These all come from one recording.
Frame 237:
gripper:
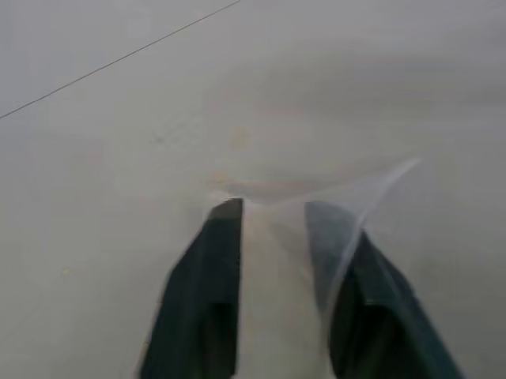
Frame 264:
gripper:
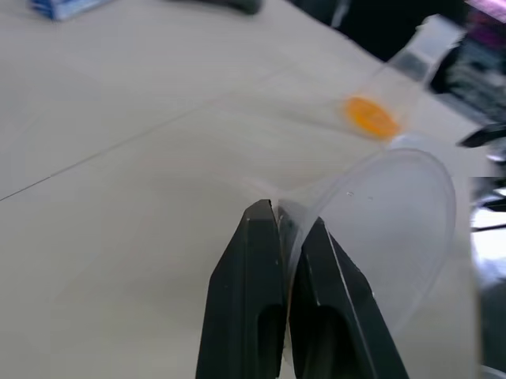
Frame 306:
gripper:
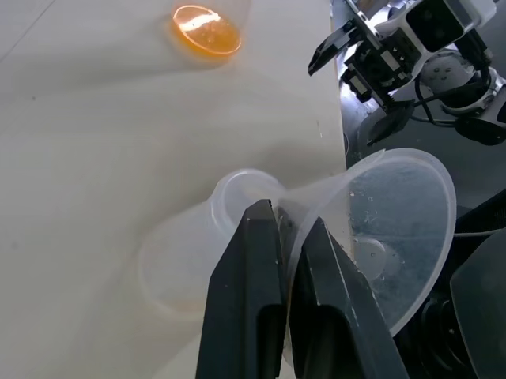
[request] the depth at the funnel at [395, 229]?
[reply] 11.8 cm or so.
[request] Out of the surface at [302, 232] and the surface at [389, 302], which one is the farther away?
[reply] The surface at [389, 302] is further away.
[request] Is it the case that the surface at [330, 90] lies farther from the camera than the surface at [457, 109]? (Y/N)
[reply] Y
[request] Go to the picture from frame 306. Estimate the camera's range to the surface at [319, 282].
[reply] Somewhere near 6.1 cm.
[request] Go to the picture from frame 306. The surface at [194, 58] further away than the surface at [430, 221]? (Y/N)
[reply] Y
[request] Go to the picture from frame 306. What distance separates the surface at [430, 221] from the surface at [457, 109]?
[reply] Best guess: 31.8 cm.
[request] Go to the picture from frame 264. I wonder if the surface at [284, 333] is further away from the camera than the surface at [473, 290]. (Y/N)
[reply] N
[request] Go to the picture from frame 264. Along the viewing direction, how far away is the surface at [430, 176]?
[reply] About 11.2 cm.
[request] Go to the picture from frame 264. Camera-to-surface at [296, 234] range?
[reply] That's 7.1 cm.
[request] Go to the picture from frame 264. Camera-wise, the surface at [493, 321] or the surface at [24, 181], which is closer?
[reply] It's the surface at [24, 181].
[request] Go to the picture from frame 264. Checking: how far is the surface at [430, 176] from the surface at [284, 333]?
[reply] roughly 8.3 cm
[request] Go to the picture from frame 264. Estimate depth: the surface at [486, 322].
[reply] Around 30.8 cm.
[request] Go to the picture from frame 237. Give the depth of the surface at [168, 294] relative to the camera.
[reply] The camera is 6.3 cm from the surface at [168, 294].
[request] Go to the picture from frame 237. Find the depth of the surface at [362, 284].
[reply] It's about 6.4 cm away.
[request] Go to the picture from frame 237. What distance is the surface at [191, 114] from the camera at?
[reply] Looks like 17.2 cm.
